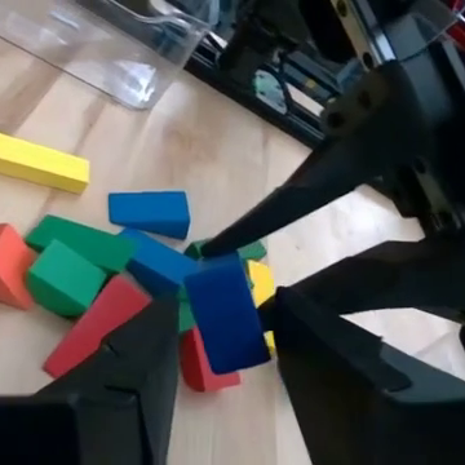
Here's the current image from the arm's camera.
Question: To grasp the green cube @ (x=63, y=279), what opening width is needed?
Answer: 38 mm

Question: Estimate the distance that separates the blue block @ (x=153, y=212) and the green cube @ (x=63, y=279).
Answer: 105 mm

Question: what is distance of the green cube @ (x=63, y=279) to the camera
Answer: 234 mm

